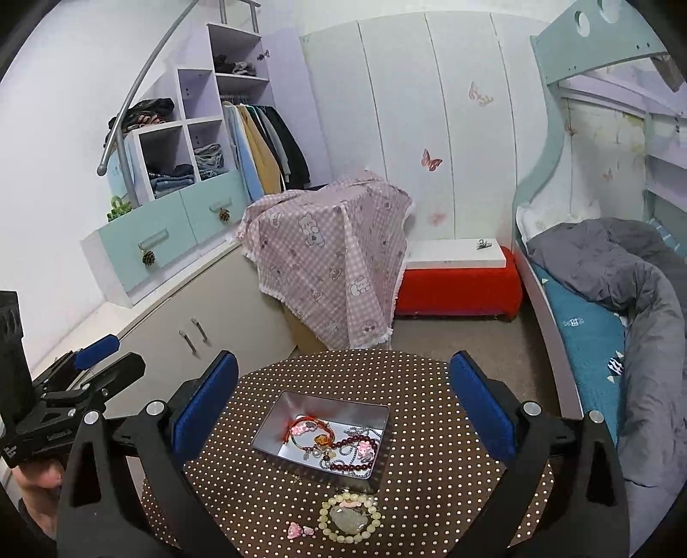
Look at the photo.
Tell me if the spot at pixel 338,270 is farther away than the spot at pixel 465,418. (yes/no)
Yes
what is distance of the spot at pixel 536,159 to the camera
Approximately 1089 millimeters
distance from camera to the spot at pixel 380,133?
Approximately 1352 millimeters
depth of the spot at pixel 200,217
Approximately 941 millimeters
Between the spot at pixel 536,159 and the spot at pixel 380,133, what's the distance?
Approximately 938 millimeters
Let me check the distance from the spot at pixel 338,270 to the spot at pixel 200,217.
Approximately 604 millimeters
